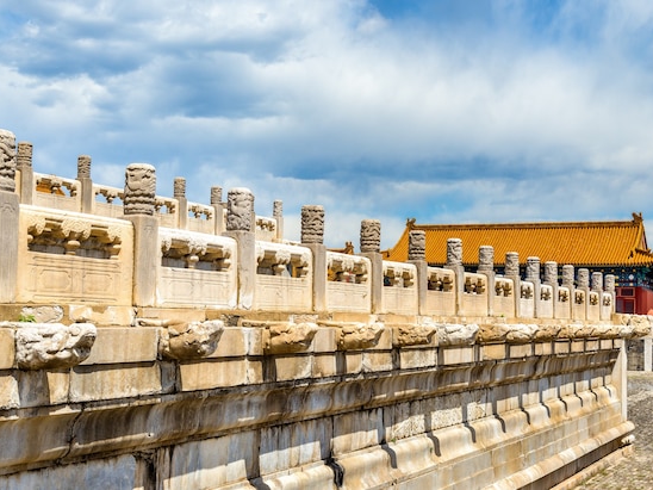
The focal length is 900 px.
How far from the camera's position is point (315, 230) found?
12.3 m

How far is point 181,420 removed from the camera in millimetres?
7886

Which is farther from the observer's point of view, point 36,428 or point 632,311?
point 632,311

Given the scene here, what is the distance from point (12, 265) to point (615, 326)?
1939 cm

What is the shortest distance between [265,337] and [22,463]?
2814 mm

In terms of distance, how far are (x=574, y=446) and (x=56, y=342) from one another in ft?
54.3

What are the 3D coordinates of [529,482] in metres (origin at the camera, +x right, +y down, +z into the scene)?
(3.72, 4.34, 16.44)

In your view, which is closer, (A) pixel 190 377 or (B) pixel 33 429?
(B) pixel 33 429

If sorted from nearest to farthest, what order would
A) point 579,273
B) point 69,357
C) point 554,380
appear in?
point 69,357, point 554,380, point 579,273

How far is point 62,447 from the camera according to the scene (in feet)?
21.7

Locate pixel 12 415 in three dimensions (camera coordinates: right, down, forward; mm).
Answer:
(-2085, 1131, 5922)

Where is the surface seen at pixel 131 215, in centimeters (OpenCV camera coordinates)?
(-199, -30, 911)

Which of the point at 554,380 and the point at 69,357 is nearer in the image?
the point at 69,357

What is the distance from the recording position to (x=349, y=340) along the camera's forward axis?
389 inches

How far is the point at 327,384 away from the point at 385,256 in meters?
52.1

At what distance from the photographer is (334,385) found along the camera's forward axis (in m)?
10.2

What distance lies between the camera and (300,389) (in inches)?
373

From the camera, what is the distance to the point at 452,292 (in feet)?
55.9

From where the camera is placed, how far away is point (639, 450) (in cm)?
2499

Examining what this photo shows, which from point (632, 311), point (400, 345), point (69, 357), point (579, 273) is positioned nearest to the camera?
point (69, 357)

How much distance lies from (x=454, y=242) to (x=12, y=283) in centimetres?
1118

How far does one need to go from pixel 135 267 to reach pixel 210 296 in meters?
1.32

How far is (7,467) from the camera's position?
6.28 metres
